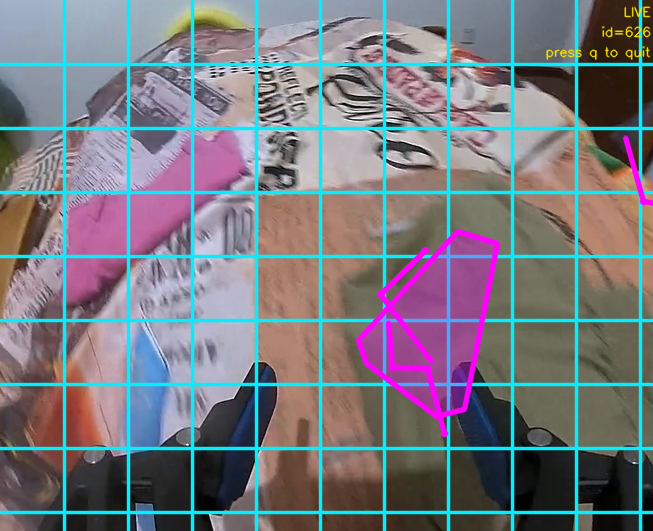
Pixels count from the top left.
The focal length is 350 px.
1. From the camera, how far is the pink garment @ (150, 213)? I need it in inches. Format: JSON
{"result_in": 12.6}
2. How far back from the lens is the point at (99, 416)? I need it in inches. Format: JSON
{"result_in": 8.0}
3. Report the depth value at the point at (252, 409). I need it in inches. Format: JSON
{"result_in": 3.6}
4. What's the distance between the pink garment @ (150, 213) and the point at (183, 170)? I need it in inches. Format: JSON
{"result_in": 2.5}
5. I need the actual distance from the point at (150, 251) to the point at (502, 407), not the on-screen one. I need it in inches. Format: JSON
{"result_in": 11.8}
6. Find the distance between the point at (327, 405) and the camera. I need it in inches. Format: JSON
{"result_in": 7.1}
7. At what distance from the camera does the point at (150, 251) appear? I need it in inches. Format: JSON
{"result_in": 11.3}
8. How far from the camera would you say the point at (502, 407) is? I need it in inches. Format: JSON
{"result_in": 3.1}
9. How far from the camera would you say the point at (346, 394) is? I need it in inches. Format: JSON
{"result_in": 7.2}
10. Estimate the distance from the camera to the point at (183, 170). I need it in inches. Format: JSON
{"result_in": 13.7}
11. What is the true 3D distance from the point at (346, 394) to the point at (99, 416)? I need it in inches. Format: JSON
{"result_in": 7.6}
